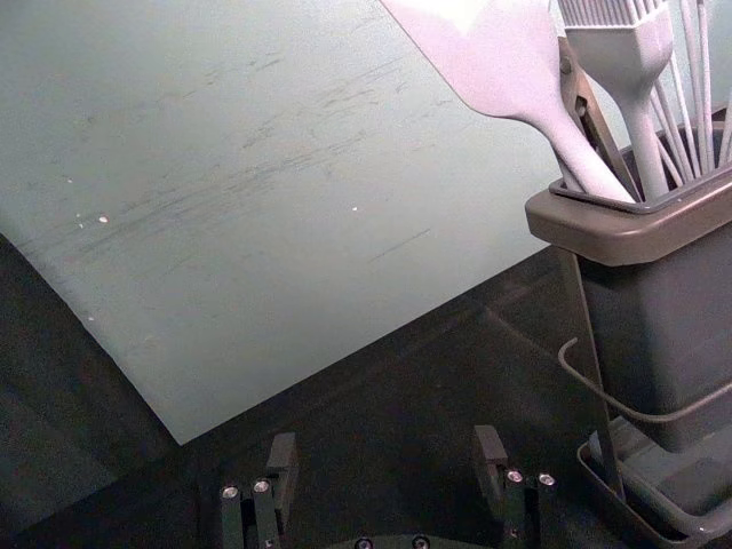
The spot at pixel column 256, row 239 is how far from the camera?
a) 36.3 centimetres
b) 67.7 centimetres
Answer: b
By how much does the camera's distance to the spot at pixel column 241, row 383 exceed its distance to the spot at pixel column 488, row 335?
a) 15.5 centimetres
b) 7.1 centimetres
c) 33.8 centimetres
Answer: c
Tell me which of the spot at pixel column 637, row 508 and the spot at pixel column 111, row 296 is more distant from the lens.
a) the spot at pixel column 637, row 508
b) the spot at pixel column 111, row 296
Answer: b
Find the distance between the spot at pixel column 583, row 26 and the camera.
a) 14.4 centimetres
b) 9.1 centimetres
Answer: a
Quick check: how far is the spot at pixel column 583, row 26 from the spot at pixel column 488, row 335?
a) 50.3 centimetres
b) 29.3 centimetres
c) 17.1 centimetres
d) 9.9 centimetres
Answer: b
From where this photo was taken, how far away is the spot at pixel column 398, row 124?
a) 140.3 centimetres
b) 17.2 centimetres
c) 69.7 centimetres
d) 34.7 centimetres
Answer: c
